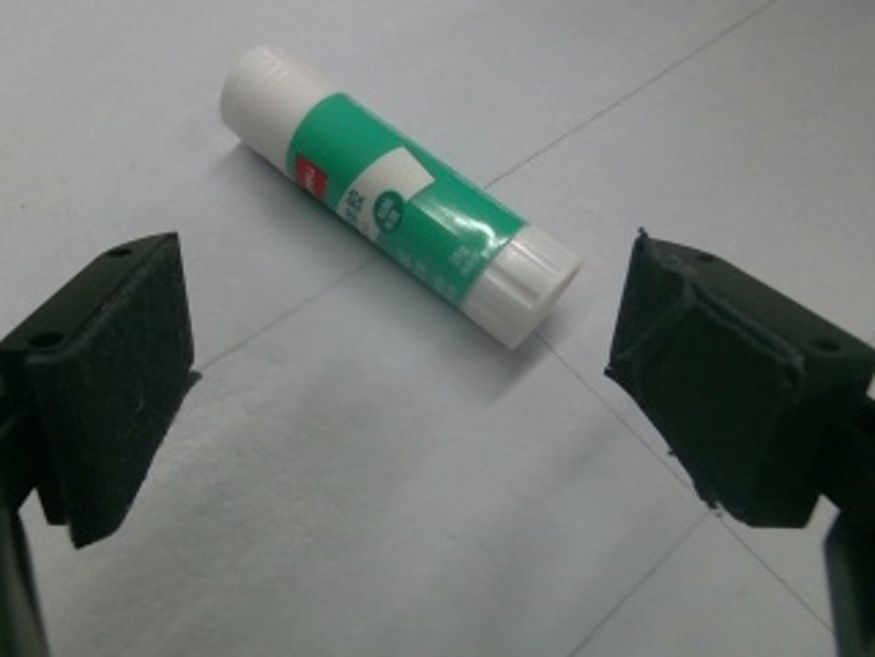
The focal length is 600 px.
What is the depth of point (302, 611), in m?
0.12
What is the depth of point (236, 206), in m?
0.16
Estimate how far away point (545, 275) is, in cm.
12.3
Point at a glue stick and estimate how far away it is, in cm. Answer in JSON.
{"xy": [400, 195], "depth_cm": 13.1}
